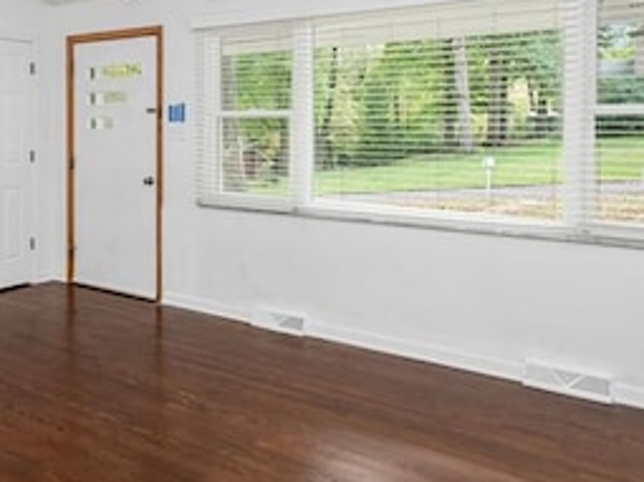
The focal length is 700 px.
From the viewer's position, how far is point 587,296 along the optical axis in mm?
4087

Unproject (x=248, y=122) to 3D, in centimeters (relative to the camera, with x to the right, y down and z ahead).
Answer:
(-54, -85, 496)

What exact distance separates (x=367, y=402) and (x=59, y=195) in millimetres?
3309

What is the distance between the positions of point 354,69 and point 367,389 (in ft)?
6.39

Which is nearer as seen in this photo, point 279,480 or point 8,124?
point 279,480

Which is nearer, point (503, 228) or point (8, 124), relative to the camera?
point (503, 228)

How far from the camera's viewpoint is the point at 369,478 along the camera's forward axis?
3035 millimetres

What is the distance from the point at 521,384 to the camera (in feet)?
13.8

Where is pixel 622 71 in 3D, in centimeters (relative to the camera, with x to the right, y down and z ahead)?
(143, -87, 388)

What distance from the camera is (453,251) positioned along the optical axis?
436 cm

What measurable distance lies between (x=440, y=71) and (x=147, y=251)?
2.56 meters

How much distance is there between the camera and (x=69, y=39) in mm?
5466

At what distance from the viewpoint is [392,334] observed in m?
4.59

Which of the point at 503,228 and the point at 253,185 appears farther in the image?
the point at 253,185

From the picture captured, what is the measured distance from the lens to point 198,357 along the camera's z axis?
4.24m

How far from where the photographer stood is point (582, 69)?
3948mm

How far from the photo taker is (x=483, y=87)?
13.8 ft

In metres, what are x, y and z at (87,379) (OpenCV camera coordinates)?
(-1.28, 0.76, 3.73)

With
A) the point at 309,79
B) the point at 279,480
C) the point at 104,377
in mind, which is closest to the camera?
the point at 279,480

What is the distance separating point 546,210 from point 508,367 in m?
0.87

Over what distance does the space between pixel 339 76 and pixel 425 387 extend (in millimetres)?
1932

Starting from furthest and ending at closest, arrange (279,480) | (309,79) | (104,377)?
1. (309,79)
2. (104,377)
3. (279,480)

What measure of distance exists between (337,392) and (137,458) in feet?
4.11
